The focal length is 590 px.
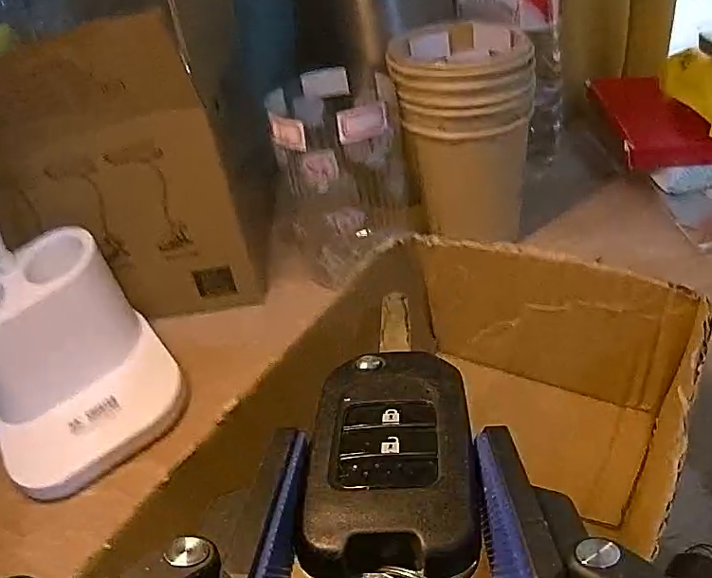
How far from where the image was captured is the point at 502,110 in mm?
257

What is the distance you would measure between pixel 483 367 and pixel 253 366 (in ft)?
0.366

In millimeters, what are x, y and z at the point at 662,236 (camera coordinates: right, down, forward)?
(176, -31, 305)

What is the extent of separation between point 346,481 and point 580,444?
0.141m

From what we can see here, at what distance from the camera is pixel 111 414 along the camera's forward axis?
257mm

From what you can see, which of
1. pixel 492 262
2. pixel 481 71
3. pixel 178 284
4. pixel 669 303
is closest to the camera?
pixel 669 303

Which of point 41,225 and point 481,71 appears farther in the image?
point 41,225

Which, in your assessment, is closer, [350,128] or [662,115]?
[350,128]

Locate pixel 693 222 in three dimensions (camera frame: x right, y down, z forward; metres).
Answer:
(0.199, -0.040, 0.305)

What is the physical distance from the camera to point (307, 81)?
0.967 feet

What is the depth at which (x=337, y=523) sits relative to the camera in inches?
3.89

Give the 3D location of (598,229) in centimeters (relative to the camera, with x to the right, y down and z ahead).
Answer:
(14.1, -3.5, 32.0)

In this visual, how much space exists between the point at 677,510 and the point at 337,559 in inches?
6.20

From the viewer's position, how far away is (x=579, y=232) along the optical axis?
1.057ft

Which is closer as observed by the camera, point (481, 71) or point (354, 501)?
point (354, 501)

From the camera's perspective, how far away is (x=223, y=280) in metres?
0.310

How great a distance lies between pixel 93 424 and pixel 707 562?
26.1cm

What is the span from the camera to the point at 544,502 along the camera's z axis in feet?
0.297

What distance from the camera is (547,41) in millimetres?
312

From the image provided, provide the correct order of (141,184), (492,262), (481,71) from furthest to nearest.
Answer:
1. (141,184)
2. (481,71)
3. (492,262)

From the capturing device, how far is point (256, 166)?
34.3cm

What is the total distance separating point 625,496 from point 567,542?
132 mm

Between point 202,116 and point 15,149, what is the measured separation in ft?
0.325
